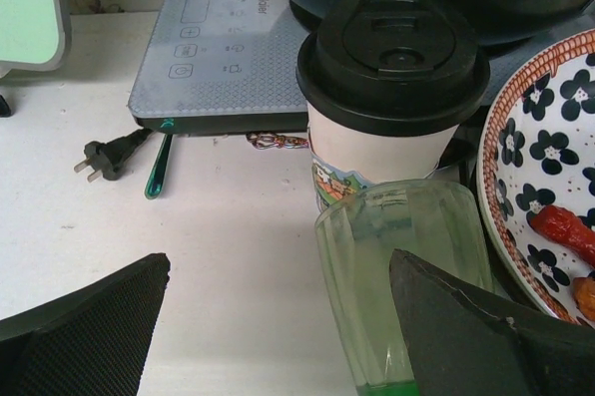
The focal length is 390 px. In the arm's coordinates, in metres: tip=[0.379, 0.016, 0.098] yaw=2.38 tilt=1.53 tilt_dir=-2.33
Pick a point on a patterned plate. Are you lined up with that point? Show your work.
Patterned plate: at (536, 161)
Going straight down, the gripper lands at: (279, 345)
Offset right in the picture ≈ 0.149 m
Offset up in the picture ≈ 0.083 m
Picture right, in the arm's axes = (cos(yaw), sin(yaw)) = (cos(2.38), sin(2.38)) = (-0.724, 0.690)
Picture up, in the arm's axes = (-sin(yaw), cos(yaw)) = (-0.690, -0.724)
Move = offset right · picture right + offset up · picture up = 0.149 · (-0.724, 0.690) + 0.083 · (-0.690, -0.724) = (-0.165, 0.043) m
Target = tip + move = (0.379, 0.016) + (-0.165, 0.043) = (0.214, 0.059) m
Length of the move = √((-0.165)² + 0.043²) = 0.171 m
Lined up (within 0.02 m)? 0.171 ≥ 0.02, so no
